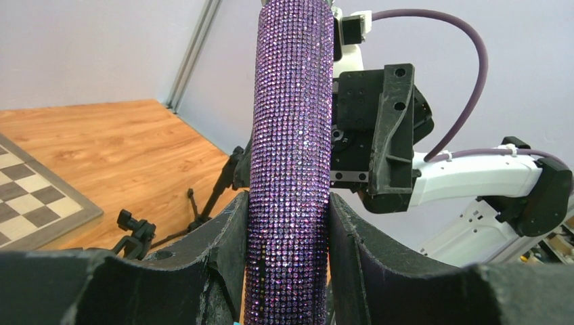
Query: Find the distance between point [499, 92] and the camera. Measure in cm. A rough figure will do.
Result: 64 cm.
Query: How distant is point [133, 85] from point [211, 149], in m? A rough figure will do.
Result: 0.27 m.
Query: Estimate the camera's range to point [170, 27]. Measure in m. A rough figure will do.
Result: 0.77 m.
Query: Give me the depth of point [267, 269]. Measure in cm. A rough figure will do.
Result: 12 cm.
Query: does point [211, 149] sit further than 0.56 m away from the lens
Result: Yep.
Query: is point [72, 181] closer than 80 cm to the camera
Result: Yep.
